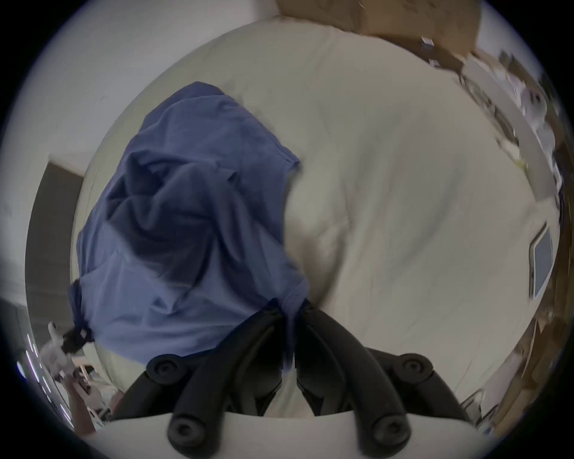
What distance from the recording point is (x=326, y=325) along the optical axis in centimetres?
7.1

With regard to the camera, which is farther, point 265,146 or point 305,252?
point 265,146

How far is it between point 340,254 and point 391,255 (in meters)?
0.037

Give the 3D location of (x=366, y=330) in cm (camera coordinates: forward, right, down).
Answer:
(9.3, 5.3, 6.8)

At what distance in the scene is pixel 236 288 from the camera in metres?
0.121

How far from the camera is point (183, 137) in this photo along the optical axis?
0.478 feet

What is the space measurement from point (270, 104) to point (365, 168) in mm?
120

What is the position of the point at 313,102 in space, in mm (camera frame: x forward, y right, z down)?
(138, 27, -127)

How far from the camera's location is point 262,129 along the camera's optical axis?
0.454 feet

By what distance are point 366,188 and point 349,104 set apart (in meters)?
0.095

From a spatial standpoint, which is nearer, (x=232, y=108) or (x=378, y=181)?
(x=378, y=181)

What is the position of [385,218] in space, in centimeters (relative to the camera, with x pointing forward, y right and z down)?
(10.5, 6.8, -0.8)

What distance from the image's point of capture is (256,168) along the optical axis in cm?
13.6

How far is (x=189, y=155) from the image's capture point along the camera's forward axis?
145 mm

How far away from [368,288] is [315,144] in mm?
116

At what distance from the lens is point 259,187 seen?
5.24 inches

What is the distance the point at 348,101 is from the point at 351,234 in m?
0.135

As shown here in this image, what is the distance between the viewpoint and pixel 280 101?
5.73 inches

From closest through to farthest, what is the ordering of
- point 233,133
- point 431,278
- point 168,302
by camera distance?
point 431,278 < point 168,302 < point 233,133

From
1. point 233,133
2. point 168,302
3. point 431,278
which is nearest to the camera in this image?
point 431,278

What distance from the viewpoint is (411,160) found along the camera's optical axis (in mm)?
109

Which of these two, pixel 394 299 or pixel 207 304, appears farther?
pixel 207 304
